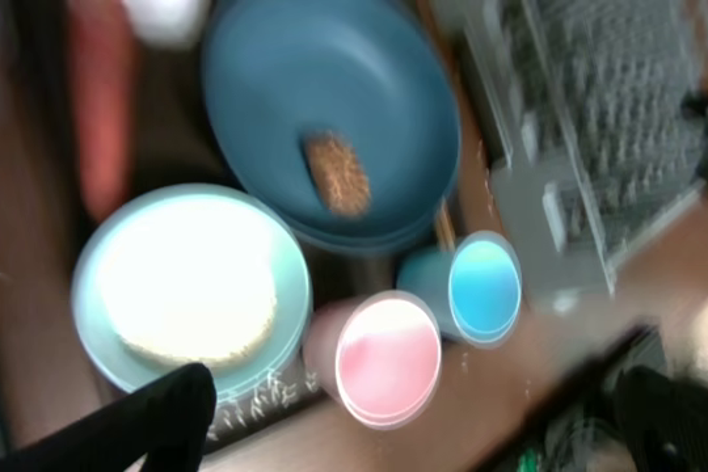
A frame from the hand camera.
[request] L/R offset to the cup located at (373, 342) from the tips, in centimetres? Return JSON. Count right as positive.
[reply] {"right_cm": -3.1}
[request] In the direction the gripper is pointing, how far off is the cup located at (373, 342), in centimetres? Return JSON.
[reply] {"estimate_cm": 16.0}
